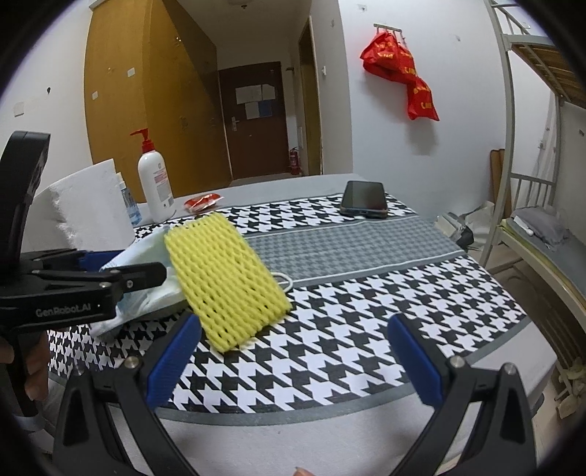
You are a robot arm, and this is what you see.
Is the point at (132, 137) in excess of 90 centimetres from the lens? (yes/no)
Yes.
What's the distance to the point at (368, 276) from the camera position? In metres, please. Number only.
0.216
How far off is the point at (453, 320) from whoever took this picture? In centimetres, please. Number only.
15.0
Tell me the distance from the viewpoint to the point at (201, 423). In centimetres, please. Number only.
10.3
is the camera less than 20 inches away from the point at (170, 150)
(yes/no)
No.
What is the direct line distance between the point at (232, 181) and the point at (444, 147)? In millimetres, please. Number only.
3292
